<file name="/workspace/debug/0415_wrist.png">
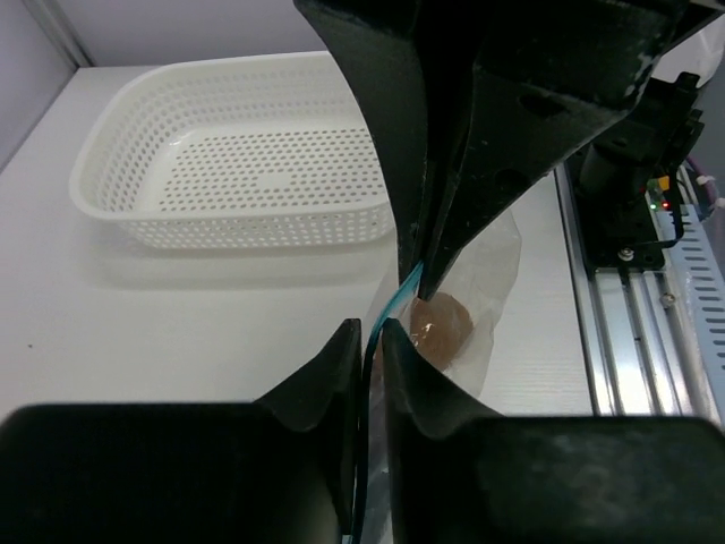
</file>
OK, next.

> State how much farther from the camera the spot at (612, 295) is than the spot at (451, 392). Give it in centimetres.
31.8 centimeters
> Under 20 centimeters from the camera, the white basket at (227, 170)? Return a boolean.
false
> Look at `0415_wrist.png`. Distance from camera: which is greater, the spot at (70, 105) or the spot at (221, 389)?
the spot at (70, 105)
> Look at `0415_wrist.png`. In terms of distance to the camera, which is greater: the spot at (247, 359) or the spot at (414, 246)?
the spot at (247, 359)
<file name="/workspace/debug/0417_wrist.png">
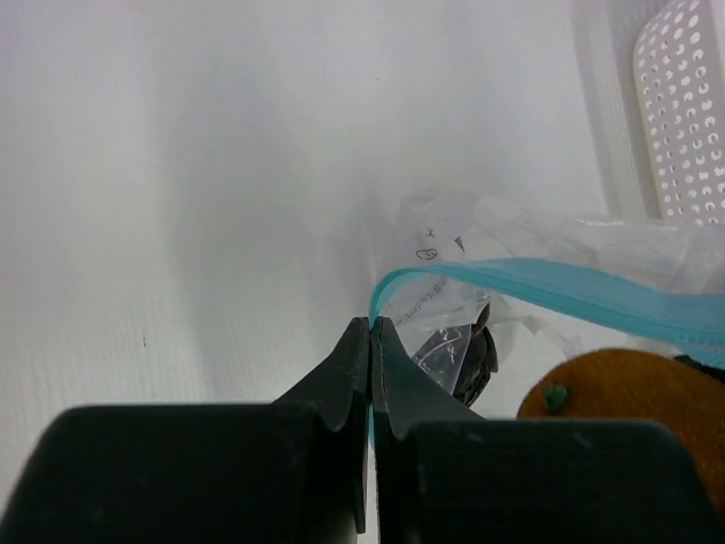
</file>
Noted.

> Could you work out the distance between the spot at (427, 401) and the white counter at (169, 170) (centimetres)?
24.0 centimeters
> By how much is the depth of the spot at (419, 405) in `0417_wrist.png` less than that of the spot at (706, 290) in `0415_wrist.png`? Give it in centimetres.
31.5 centimeters
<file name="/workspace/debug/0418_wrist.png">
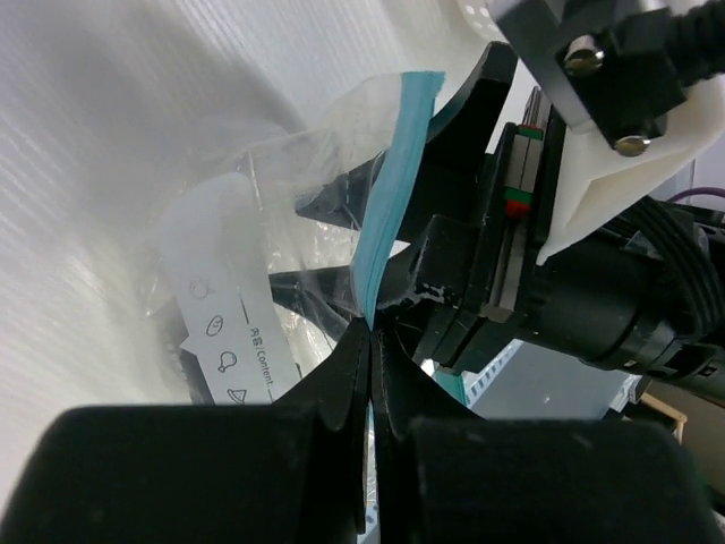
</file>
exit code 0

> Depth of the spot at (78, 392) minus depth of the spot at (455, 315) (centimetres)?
8.8 centimeters
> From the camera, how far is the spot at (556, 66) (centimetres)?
7.7 centimeters
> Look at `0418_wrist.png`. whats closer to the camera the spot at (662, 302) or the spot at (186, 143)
the spot at (662, 302)
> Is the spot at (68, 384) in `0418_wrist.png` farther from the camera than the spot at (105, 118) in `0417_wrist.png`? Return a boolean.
false
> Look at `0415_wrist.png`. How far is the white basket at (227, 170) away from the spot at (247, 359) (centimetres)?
25.0 centimeters
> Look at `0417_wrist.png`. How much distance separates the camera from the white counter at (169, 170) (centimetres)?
26.3 centimeters
